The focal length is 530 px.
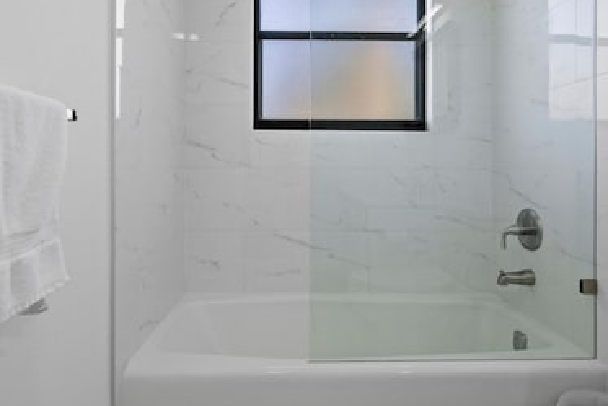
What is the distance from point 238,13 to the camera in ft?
8.62

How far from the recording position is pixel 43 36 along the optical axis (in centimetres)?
119

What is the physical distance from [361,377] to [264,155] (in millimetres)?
1268

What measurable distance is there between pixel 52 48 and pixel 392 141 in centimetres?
112

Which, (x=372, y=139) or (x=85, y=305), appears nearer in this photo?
(x=85, y=305)

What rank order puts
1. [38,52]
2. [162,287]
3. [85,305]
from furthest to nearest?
1. [162,287]
2. [85,305]
3. [38,52]

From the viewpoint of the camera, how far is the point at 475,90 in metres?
1.83

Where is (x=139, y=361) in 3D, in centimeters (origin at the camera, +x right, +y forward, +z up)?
(-56, 181, -53)

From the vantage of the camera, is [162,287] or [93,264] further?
[162,287]

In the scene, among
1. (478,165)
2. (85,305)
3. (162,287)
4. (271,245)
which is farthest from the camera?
(271,245)

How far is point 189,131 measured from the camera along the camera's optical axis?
2649mm

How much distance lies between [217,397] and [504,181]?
1231 mm

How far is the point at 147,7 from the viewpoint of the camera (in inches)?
77.5

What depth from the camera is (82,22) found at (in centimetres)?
141

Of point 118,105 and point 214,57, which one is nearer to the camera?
point 118,105

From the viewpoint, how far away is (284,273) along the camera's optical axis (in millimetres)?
2689

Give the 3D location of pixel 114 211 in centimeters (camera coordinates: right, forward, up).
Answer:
(-60, 169, -2)

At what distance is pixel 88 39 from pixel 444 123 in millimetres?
1183

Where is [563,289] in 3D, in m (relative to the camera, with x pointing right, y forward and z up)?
(0.93, 1.93, -0.31)

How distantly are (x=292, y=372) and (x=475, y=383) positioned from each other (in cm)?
60

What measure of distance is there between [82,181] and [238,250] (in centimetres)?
130

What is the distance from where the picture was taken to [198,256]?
2690 millimetres

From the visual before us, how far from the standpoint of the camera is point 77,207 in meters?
1.42
